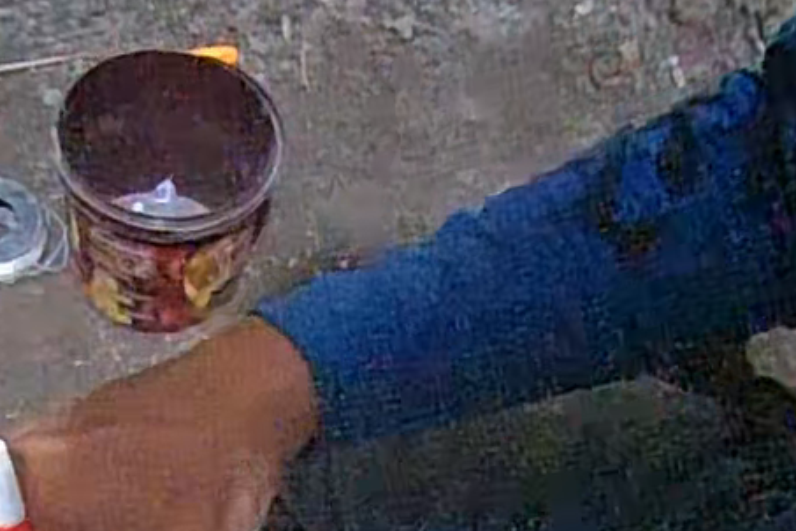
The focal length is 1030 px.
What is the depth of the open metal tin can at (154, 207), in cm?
79.9
